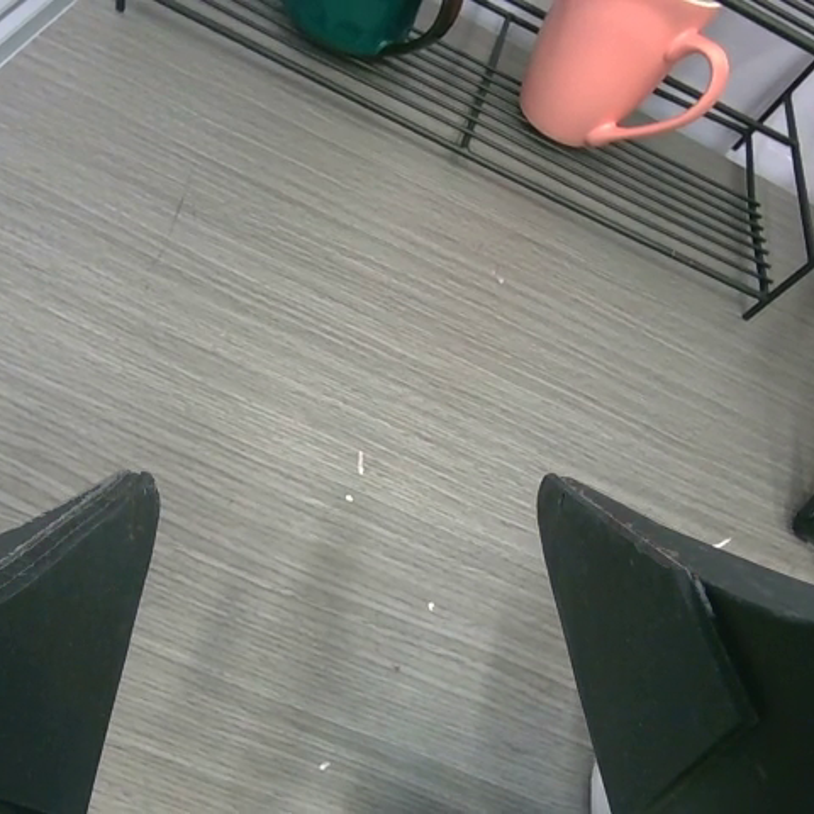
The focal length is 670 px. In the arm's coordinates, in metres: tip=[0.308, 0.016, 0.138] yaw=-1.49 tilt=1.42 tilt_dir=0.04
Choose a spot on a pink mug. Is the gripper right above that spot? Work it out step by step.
Pink mug: at (606, 68)
Spot straight below the gripper: (255, 615)
Error right in the image: about 0.157 m
Error up in the image: about 0.286 m
Image right, in the arm's axes = (cos(yaw), sin(yaw)) = (cos(-1.49), sin(-1.49)) = (0.081, -0.997)
Image up, in the arm's axes = (-sin(yaw), cos(yaw)) = (0.997, 0.081)
Move = error right * image right + error up * image up = 0.157 * (0.081, -0.997) + 0.286 * (0.997, 0.081) = (0.298, -0.133) m
Target = tip + move = (0.308, 0.016) + (0.298, -0.133) = (0.606, -0.117) m
Length of the move = sqrt(0.298^2 + (-0.133)^2) = 0.326 m
Lined up (within 0.02 m)? 0.326 >= 0.02, so no
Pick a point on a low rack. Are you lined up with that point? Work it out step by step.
Low rack: at (631, 187)
Spot straight below the gripper: (255, 615)
Error right in the image: about 0.217 m
Error up in the image: about 0.279 m
Image right, in the arm's axes = (cos(yaw), sin(yaw)) = (cos(-1.49), sin(-1.49)) = (0.081, -0.997)
Image up, in the arm's axes = (-sin(yaw), cos(yaw)) = (0.997, 0.081)
Move = error right * image right + error up * image up = 0.217 * (0.081, -0.997) + 0.279 * (0.997, 0.081) = (0.296, -0.194) m
Target = tip + move = (0.308, 0.016) + (0.296, -0.194) = (0.604, -0.178) m
Length of the move = sqrt(0.296^2 + (-0.194)^2) = 0.354 m
Lined up (within 0.02 m)? 0.354 >= 0.02, so no
